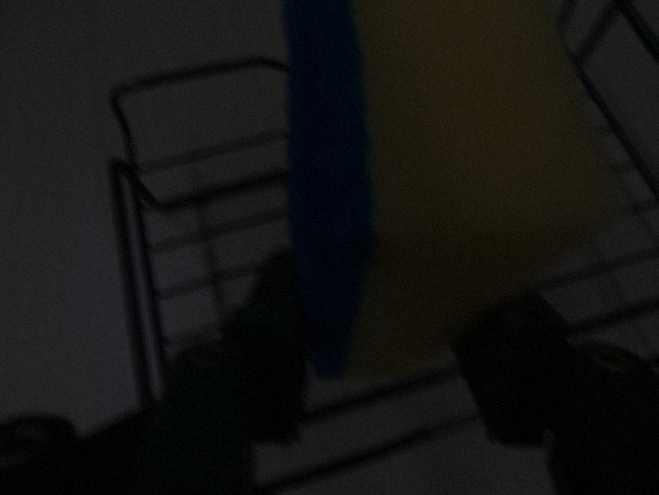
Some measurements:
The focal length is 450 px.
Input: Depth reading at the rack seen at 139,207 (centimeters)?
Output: 16.9cm
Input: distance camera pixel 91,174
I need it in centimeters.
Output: 21.8cm
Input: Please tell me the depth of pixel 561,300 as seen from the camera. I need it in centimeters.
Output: 18.9cm
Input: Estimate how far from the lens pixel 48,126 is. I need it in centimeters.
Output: 22.9cm
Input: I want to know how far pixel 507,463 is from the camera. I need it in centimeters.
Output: 16.7cm
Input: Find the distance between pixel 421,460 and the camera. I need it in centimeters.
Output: 16.8cm
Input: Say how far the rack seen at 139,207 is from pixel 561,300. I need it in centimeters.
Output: 17.6cm
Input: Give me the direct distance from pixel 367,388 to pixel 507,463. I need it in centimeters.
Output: 5.9cm
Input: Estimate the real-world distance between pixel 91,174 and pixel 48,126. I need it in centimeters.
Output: 4.0cm
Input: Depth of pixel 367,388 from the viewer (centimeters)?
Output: 17.8cm
